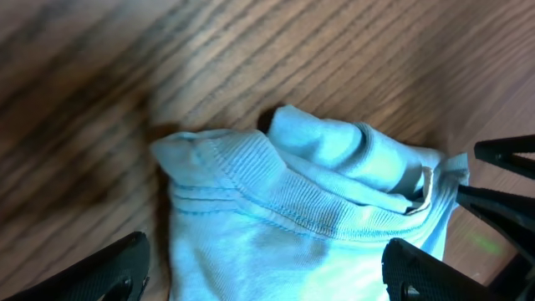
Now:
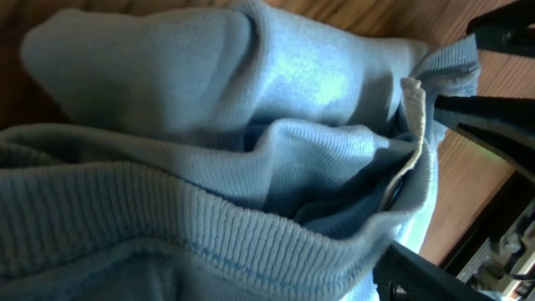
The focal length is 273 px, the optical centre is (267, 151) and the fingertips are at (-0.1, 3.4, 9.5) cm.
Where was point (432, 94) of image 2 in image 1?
[455, 184]
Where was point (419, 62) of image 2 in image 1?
[439, 163]
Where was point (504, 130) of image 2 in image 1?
[501, 210]
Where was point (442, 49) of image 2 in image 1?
[450, 159]
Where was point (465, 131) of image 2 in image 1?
[474, 210]
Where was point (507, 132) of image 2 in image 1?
[503, 212]
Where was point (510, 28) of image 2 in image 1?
[499, 152]
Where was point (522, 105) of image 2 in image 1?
[511, 196]
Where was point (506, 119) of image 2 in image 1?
[503, 204]
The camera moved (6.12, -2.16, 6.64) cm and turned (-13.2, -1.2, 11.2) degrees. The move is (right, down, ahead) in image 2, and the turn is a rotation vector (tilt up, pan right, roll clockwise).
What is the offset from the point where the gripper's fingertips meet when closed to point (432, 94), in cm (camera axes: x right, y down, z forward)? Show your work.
Same point in image 1: (455, 184)
Lens distortion: small, but the shift is too small to rely on once the turn is undone
Depth by eye ≈ 11.4 cm
Right of the camera = (x - centre x) · depth / focal length = (432 - 267) · 11.4 / 273 = 6.9 cm
Down from the camera = (y - centre y) · depth / focal length = (94 - 151) · 11.4 / 273 = -2.4 cm
Offset = (right, down, depth) - fingertips = (6.9, -2.4, 11.4) - (-0.1, 3.4, 9.5) = (7.0, -5.8, 1.9) cm
Would the fingertips close on that exact spot? no
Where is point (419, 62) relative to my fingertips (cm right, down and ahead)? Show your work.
Same point in image 1: (439, 163)
Lens distortion: small, but the shift is too small to rely on once the turn is undone
Depth by eye ≈ 11.3 cm
Right of the camera = (x - centre x) · depth / focal length = (419 - 267) · 11.3 / 273 = 6.3 cm
Down from the camera = (y - centre y) · depth / focal length = (62 - 151) · 11.3 / 273 = -3.7 cm
Offset = (right, down, depth) - fingertips = (6.3, -3.7, 11.3) - (-0.1, 3.4, 9.5) = (6.4, -7.1, 1.8) cm
Would the fingertips close on that exact spot? no
